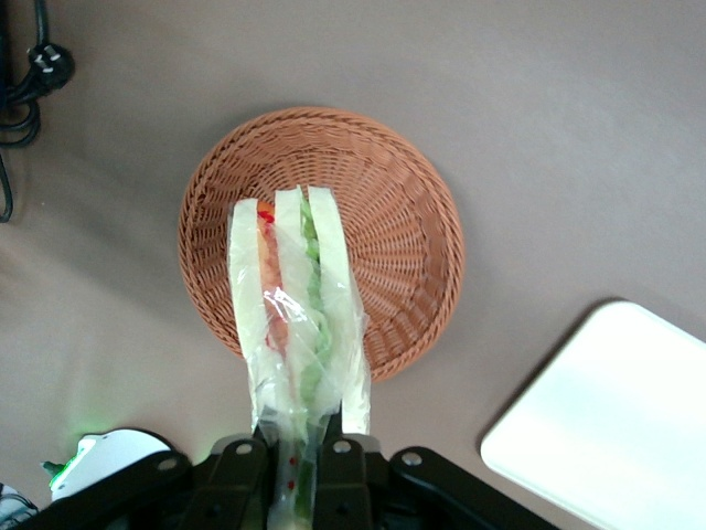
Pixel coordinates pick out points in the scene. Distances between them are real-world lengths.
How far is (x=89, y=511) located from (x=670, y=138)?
0.50 meters

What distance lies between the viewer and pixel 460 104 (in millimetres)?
412

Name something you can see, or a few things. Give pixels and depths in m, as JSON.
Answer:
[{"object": "tray", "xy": [611, 425], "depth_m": 0.505}, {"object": "sandwich", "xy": [297, 314], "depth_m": 0.153}, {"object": "empty basket", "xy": [381, 211], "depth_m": 0.445}]

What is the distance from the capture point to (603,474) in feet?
1.74

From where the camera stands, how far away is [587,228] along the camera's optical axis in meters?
0.43

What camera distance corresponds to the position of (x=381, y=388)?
53.4cm

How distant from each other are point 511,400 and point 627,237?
0.23 m

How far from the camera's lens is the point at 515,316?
18.82 inches

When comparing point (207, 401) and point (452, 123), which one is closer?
point (452, 123)

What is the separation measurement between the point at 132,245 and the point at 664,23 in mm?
586

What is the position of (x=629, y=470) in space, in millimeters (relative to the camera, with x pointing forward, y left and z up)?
(523, -336, -246)

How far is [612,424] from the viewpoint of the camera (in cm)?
50.4

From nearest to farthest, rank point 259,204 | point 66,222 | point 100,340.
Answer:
point 259,204, point 66,222, point 100,340

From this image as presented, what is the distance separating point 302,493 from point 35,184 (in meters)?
0.56

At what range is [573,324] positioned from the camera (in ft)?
1.55

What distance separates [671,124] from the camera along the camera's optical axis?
0.39 meters

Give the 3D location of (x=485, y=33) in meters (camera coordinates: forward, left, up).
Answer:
(0.389, -0.119, 0.217)

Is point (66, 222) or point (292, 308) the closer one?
point (292, 308)
